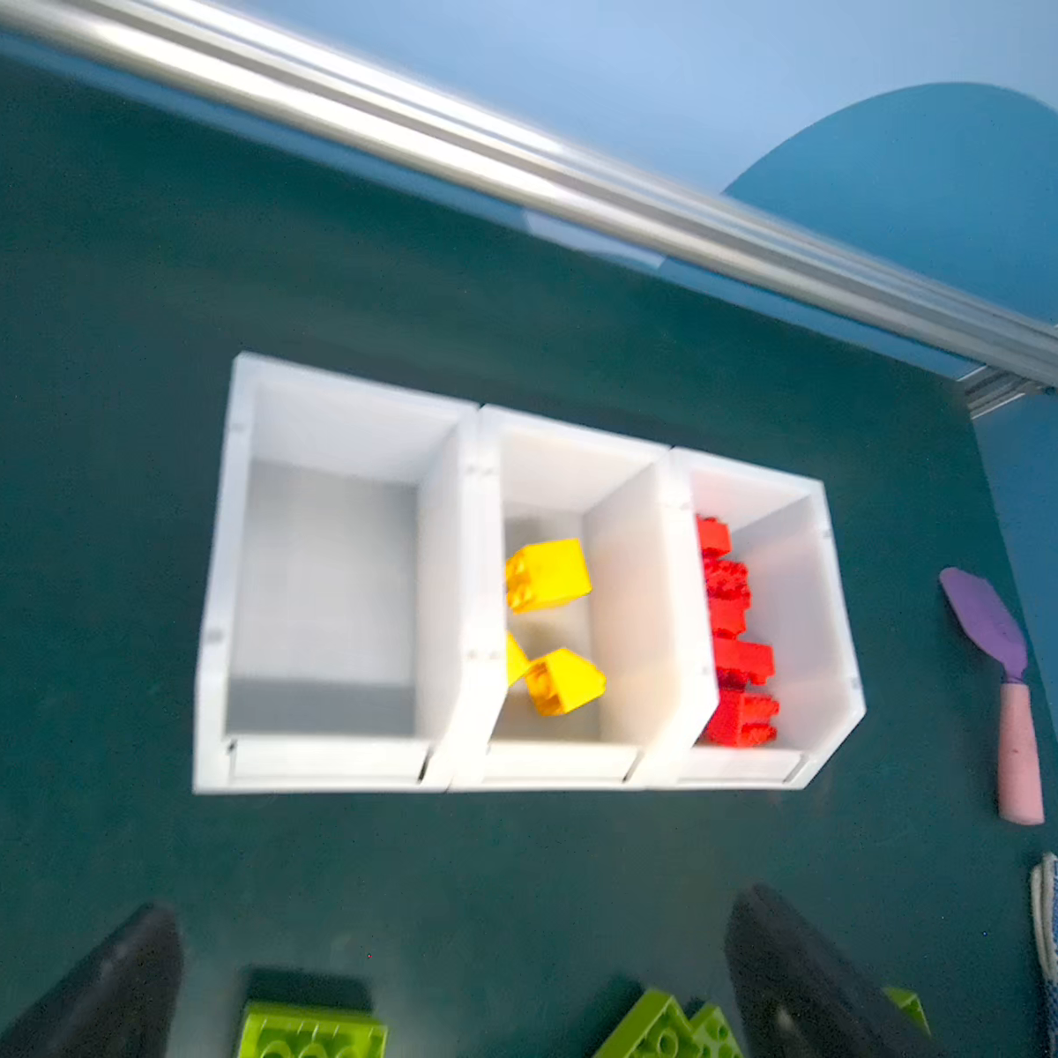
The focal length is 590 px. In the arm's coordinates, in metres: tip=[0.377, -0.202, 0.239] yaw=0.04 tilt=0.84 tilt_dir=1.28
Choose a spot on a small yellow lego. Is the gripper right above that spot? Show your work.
Small yellow lego: at (565, 681)
Where the gripper would land: (282, 832)
Error right in the picture ≈ 0.148 m
Error up in the picture ≈ 0.072 m
Picture right, in the arm's axes = (cos(yaw), sin(yaw)) = (cos(0.04), sin(0.04)) = (0.999, 0.040)
Picture up, in the arm's axes = (-sin(yaw), cos(yaw)) = (-0.040, 0.999)
Move = error right * picture right + error up * picture up = 0.148 * (0.999, 0.040) + 0.072 * (-0.040, 0.999) = (0.145, 0.078) m
Target = tip + move = (0.377, -0.202) + (0.145, 0.078) = (0.522, -0.124) m
Length of the move = sqrt(0.145^2 + 0.078^2) = 0.165 m
Lined up (within 0.02 m)? 0.165 >= 0.02, so no
